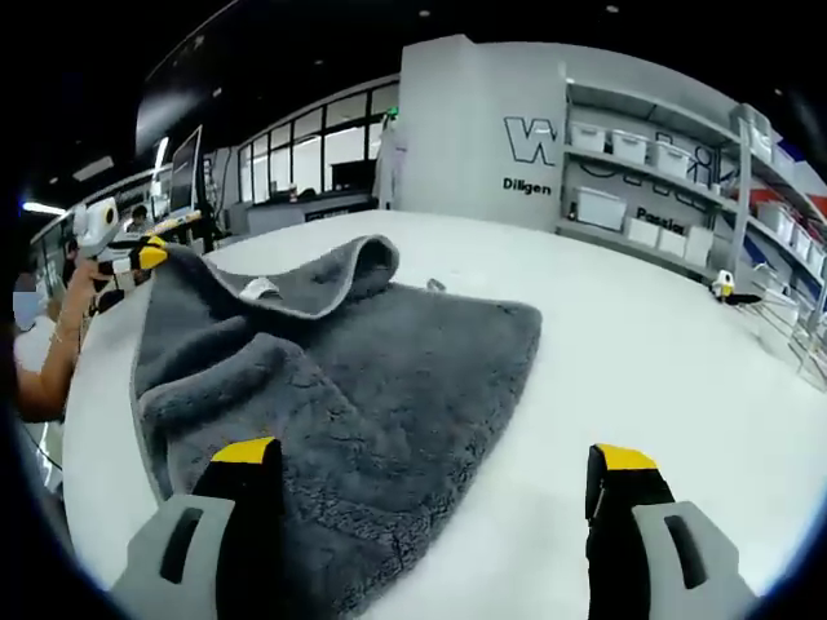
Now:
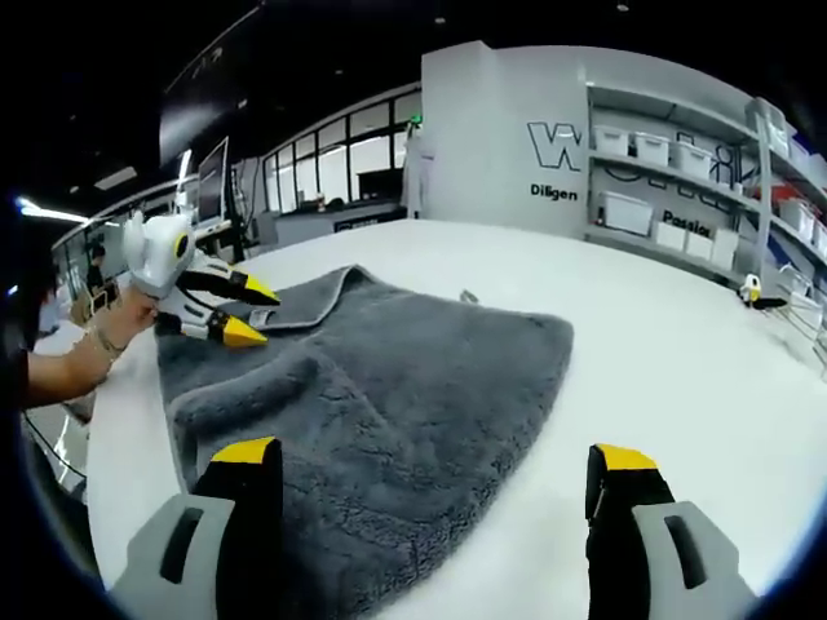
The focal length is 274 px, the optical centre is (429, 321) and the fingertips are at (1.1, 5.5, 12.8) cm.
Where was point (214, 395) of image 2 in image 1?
[182, 389]
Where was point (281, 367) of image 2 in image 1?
[248, 357]
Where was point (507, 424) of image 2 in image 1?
[478, 408]
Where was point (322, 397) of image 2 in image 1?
[290, 385]
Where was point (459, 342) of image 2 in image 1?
[428, 329]
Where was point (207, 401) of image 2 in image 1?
[175, 395]
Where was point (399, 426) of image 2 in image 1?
[370, 414]
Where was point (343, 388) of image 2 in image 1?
[311, 375]
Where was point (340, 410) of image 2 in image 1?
[310, 397]
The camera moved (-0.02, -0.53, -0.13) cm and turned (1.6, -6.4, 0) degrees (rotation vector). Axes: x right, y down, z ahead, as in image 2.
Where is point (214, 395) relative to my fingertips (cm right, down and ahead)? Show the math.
In image 1: (182, 389)
Lens distortion: too large to triangulate
Depth by eye ≈ 14.6 cm
Right of the camera ≈ -15.5 cm
Down from the camera ≈ 5.3 cm
Offset = (right, down, depth) - fingertips = (-15.5, 5.3, 14.6) - (1.1, 5.5, 12.8) = (-16.6, -0.2, 1.8) cm
Is that point where the fingertips would close? no
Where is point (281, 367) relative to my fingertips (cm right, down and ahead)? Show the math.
In image 1: (248, 357)
Lens distortion: too large to triangulate
Depth by eye ≈ 18.4 cm
Right of the camera ≈ -11.3 cm
Down from the camera ≈ 3.5 cm
Offset = (right, down, depth) - fingertips = (-11.3, 3.5, 18.4) - (1.1, 5.5, 12.8) = (-12.4, -2.0, 5.6) cm
Is that point where the fingertips would close? no
